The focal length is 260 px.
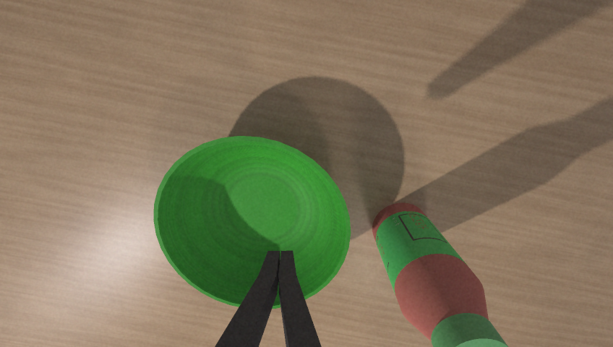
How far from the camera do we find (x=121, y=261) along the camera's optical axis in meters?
0.247

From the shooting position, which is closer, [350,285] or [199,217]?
[199,217]

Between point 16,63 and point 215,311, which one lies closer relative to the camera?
point 16,63

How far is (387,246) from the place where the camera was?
0.182 meters

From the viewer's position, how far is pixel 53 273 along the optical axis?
255 mm

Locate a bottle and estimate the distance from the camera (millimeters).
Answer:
(432,280), 137 millimeters

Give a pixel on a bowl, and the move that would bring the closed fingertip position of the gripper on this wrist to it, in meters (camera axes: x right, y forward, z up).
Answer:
[249, 216], offset (-0.036, 0.093, 0.006)

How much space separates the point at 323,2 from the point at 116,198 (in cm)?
22.9

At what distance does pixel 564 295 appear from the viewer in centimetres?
24.0

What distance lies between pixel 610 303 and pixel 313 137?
0.319 meters

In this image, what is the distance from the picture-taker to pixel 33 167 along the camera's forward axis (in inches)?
8.58

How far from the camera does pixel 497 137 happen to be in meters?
0.195

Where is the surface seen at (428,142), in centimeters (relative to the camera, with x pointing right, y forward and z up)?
(9.4, 19.8, 2.4)

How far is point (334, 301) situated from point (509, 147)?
202mm

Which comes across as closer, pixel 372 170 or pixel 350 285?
pixel 372 170

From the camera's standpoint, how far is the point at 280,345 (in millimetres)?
276

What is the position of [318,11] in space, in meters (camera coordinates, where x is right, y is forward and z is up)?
(0.008, 0.172, 0.108)

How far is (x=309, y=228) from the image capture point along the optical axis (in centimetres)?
21.7

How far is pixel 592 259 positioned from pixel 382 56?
0.846 ft
